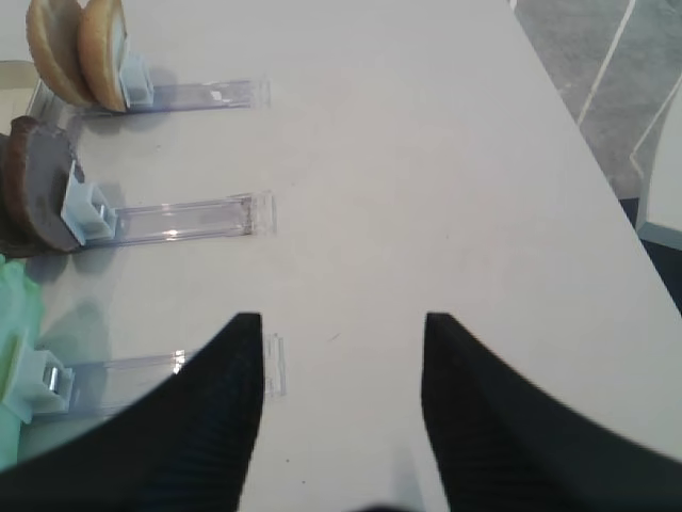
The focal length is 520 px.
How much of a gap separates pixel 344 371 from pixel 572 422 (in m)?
0.251

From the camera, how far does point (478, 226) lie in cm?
38.8

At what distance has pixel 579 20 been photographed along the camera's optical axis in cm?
200.4

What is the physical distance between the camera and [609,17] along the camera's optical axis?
2.018 meters

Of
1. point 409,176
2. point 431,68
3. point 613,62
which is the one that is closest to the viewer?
point 409,176

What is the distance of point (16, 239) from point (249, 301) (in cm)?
14.0

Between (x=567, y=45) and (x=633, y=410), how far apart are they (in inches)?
75.00

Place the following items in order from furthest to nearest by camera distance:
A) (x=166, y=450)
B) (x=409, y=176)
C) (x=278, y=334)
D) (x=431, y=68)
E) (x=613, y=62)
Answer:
(x=613, y=62), (x=431, y=68), (x=409, y=176), (x=278, y=334), (x=166, y=450)

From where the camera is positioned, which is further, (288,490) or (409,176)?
(409,176)

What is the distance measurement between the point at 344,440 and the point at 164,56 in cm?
38.2

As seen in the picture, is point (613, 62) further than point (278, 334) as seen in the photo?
Yes

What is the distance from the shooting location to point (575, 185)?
41.7 cm

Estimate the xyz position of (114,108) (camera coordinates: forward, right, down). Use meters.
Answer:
(0.399, -0.174, -0.100)

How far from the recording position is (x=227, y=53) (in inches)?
19.49

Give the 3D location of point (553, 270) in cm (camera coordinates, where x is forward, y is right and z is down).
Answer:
(37.0, 14.8, 2.2)

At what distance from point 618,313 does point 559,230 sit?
0.235 ft

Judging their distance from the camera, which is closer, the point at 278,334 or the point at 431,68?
the point at 278,334

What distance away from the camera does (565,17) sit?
2013 mm

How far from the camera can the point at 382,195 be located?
401 millimetres

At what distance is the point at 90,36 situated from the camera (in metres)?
0.358

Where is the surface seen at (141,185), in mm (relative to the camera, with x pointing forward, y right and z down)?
(396, -153, -42)

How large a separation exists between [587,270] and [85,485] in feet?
1.232

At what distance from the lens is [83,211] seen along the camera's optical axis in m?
0.330
